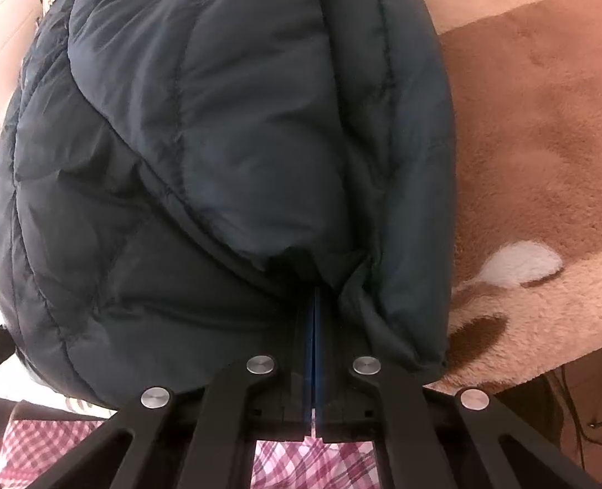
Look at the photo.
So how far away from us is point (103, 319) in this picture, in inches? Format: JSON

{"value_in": 4.1}

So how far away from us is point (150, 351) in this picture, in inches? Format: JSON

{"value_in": 4.0}

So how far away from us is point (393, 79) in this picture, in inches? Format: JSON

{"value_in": 3.6}

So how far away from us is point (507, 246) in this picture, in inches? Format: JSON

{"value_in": 4.3}

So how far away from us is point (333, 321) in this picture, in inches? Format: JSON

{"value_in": 3.6}

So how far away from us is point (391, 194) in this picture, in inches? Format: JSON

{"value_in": 3.5}

